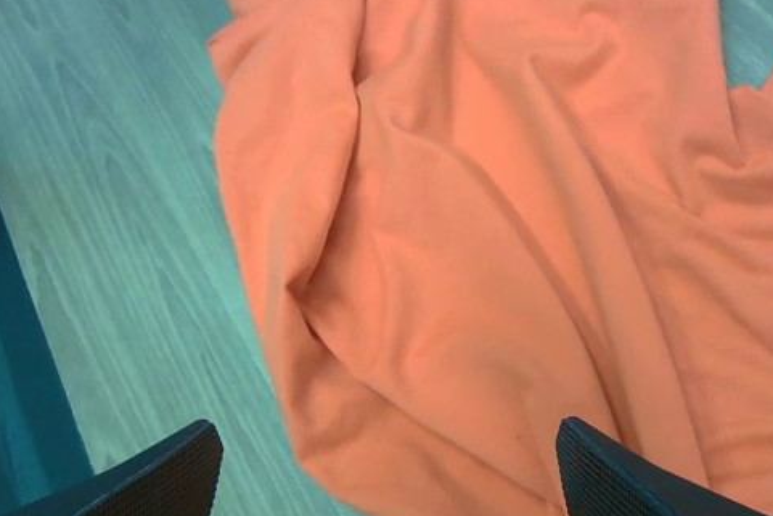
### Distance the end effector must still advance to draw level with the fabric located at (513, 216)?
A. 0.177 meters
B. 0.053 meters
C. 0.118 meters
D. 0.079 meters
A.

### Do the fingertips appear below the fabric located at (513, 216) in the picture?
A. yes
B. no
A.

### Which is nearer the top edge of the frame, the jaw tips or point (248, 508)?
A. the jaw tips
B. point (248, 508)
A.

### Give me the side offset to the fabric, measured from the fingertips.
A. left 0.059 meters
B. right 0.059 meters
B.

